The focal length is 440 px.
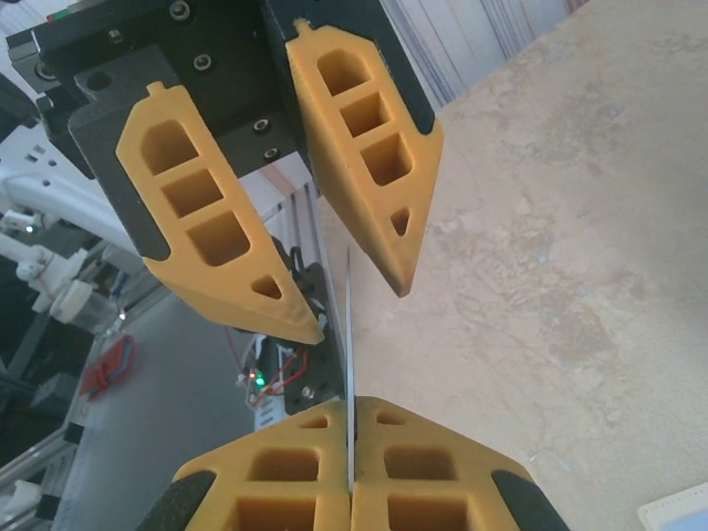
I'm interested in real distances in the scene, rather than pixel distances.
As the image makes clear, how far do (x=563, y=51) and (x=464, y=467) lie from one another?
2.020 feet

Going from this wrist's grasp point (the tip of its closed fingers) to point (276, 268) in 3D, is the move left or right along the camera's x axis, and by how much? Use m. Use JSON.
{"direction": "left", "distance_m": 0.017}

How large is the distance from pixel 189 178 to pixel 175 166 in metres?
0.01

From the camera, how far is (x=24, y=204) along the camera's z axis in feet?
1.23

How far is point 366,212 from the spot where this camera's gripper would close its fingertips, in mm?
47

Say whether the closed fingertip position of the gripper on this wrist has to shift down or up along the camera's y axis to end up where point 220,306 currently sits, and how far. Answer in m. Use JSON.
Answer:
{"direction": "up", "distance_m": 0.024}

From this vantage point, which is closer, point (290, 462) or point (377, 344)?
point (290, 462)

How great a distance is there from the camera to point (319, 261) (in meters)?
0.59

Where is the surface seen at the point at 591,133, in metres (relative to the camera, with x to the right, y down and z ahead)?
(0.242, -0.131, 0.436)

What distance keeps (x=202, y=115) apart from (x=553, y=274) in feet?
1.07

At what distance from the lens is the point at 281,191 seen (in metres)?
0.76

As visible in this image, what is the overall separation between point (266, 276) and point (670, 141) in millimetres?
424

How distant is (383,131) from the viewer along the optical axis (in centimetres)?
10.3

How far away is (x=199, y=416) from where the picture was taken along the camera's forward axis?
0.55 meters

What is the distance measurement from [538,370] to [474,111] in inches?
15.00

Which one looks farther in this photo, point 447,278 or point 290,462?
point 447,278

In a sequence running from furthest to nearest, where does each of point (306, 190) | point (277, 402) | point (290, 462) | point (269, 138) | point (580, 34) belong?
point (306, 190)
point (580, 34)
point (277, 402)
point (269, 138)
point (290, 462)

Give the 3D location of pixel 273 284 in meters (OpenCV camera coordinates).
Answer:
(-0.017, 0.005, 0.098)

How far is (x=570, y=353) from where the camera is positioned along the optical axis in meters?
0.32

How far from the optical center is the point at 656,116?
400 mm

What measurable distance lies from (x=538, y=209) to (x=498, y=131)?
15.3cm

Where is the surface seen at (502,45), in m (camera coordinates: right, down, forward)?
(0.229, -0.328, 0.653)

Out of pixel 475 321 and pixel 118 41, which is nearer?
pixel 118 41

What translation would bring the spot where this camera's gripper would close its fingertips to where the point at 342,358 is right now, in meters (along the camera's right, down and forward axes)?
(-0.010, 0.066, 0.360)

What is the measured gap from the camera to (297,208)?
721 mm

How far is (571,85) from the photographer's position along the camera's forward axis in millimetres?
497

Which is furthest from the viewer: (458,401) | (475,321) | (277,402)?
(277,402)
